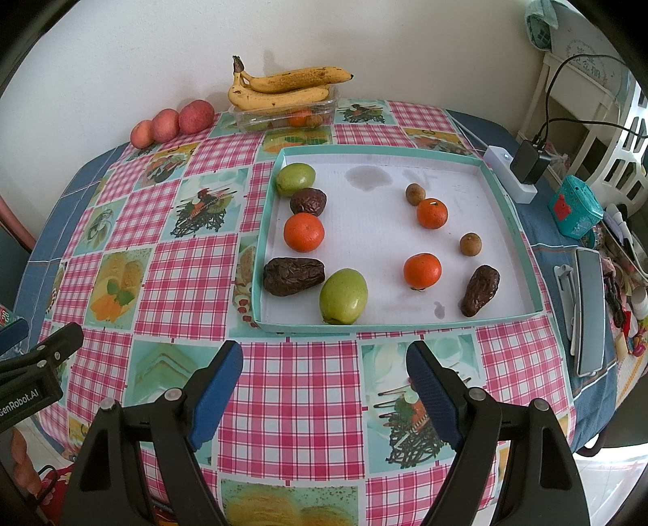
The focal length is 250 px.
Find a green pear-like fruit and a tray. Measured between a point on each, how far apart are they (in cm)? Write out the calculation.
Green pear-like fruit: pixel (343, 294), depth ~ 19.5 cm
Tray: pixel (374, 231), depth ~ 26.0 cm
Offset across the image ~ 7.5 cm
Depth offset = 26.0 - 19.5 = 6.5 cm
Total distance = sqrt(offset across the image**2 + depth offset**2) = sqrt(7.5**2 + 6.5**2) = 9.9 cm
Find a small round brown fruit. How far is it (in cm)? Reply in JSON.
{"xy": [471, 242], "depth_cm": 22.7}
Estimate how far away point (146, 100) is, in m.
0.375
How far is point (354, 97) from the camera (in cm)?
43.3
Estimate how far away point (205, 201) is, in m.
0.303
